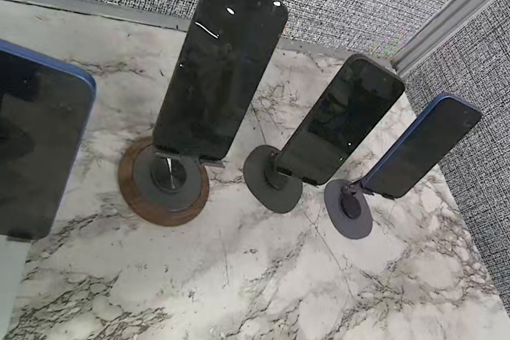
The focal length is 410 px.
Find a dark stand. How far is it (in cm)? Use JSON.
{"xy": [269, 189], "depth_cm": 49.2}
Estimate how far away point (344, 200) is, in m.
0.55
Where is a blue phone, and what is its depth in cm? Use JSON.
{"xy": [5, 131], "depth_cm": 22.9}
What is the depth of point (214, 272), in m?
0.41
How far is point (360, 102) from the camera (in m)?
0.40
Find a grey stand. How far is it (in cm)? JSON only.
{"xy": [351, 213], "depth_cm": 55.0}
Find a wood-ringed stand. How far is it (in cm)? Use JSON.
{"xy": [163, 217], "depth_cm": 39.4}
